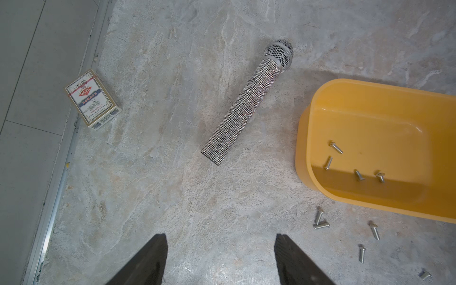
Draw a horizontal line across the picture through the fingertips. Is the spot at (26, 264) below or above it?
below
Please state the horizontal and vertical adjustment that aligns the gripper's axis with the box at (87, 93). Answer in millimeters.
left by 235, up by 44
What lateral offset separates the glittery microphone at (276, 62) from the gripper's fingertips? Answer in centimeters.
right by 8.9
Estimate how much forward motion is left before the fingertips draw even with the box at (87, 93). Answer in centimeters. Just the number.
23.0
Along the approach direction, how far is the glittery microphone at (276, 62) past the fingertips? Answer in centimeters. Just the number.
22.9
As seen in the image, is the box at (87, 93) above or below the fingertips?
above
